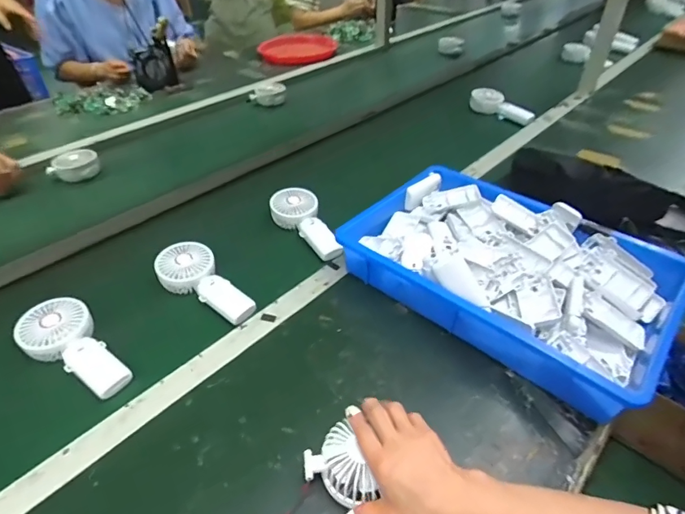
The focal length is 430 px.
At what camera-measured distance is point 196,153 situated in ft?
4.12

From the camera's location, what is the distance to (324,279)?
69.2 cm

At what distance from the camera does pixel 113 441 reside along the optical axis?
1.610ft

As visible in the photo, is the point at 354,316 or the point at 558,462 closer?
the point at 558,462

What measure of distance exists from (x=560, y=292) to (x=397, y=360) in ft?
0.79

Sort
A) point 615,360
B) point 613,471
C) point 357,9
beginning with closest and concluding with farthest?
point 615,360 < point 613,471 < point 357,9

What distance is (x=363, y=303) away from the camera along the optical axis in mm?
642

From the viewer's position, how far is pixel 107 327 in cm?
68.9

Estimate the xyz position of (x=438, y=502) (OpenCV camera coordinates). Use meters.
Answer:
(0.080, 0.206, 0.357)

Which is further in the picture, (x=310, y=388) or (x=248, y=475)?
(x=310, y=388)

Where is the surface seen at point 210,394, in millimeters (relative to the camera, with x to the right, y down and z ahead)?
(-163, 170, 528)

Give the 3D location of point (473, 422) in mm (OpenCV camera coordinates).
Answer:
(154, 195, 502)

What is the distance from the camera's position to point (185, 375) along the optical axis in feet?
1.79

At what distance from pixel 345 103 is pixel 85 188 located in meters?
1.04

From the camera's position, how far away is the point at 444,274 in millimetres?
590

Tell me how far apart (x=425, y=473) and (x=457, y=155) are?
2.474 feet

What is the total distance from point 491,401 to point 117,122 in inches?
45.84

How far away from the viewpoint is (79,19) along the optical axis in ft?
4.55

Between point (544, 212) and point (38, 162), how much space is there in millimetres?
1024

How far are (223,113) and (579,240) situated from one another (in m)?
1.02

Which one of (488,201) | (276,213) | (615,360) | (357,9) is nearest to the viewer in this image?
(615,360)

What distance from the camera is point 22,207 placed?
36.58 inches

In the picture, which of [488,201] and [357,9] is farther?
[357,9]
